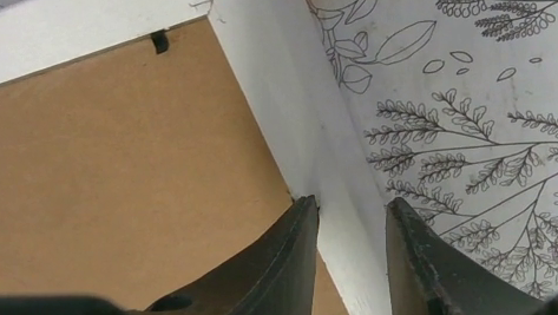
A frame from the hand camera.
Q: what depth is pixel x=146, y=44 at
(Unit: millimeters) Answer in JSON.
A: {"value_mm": 151}
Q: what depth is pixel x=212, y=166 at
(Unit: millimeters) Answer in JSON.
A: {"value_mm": 167}
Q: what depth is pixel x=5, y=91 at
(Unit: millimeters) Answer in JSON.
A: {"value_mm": 172}
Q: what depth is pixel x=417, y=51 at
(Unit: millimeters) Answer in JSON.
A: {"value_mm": 145}
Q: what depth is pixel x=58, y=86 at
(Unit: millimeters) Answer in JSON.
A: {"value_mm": 166}
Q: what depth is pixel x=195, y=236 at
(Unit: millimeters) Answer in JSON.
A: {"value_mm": 185}
